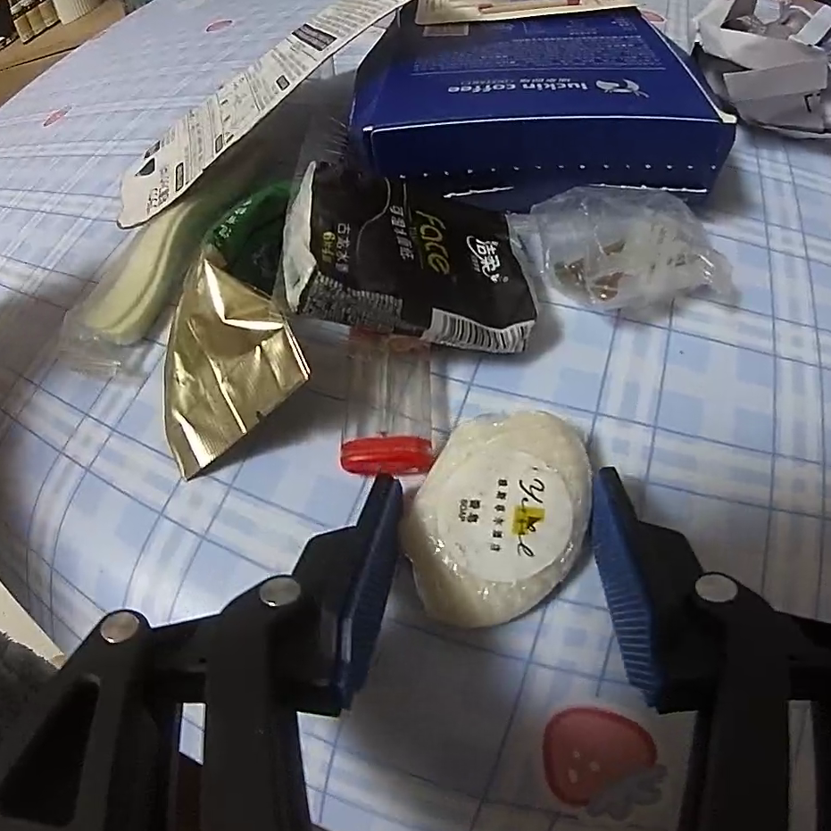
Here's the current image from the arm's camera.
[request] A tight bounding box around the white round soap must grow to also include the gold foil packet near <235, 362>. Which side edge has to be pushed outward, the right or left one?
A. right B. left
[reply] B.
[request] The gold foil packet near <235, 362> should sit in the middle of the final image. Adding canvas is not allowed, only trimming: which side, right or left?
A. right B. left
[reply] A.
